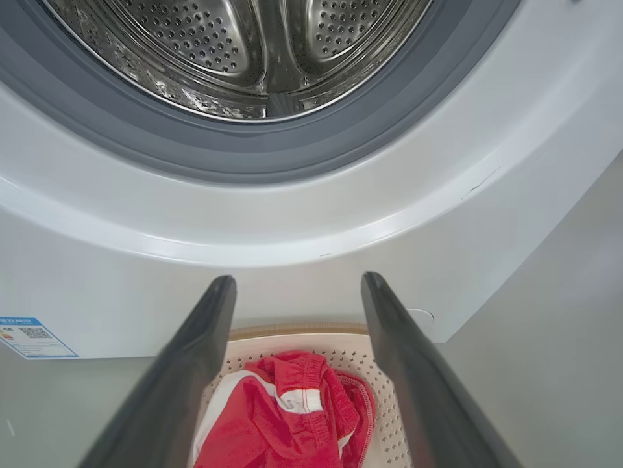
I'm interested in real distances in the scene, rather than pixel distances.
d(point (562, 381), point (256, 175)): 0.551m
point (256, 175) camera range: 0.232m
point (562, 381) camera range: 0.470m
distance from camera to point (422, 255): 0.297m
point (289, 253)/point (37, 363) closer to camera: Point (289, 253)
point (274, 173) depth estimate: 0.232m
